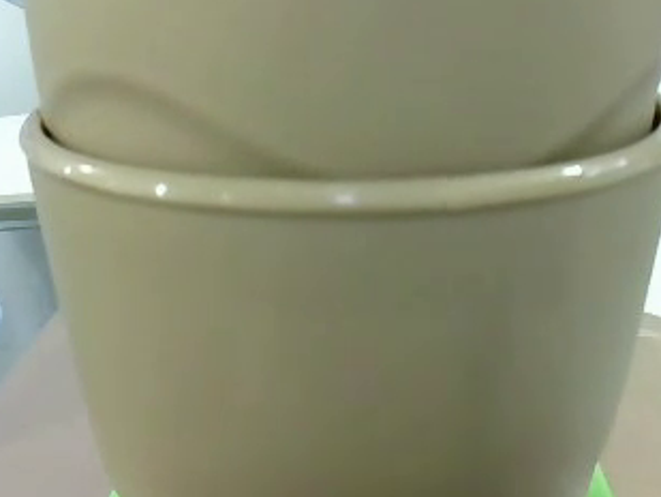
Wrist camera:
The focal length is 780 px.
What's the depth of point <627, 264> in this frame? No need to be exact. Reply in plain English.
Point <627, 264> lies at roughly 78 mm from the camera.
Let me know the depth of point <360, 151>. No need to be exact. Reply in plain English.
The depth of point <360, 151> is 65 mm.
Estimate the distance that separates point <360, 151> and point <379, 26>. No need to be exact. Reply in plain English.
Taking depth into account, point <360, 151> and point <379, 26> are 11 mm apart.
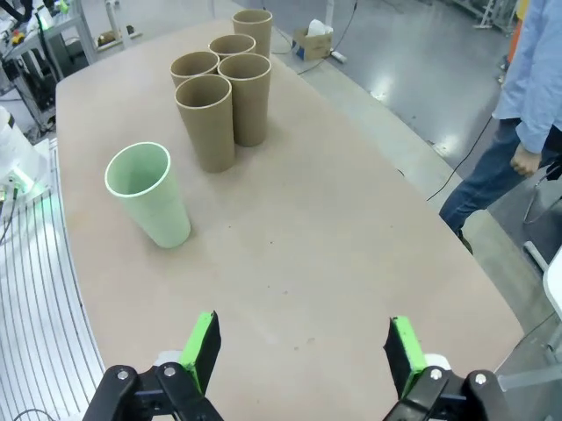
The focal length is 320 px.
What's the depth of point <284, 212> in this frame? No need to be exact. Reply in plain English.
Point <284, 212> lies at roughly 518 mm from the camera.
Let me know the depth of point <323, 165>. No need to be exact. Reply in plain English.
The depth of point <323, 165> is 570 mm.
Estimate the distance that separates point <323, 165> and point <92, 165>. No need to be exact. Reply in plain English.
Taking depth into account, point <323, 165> and point <92, 165> are 478 mm apart.
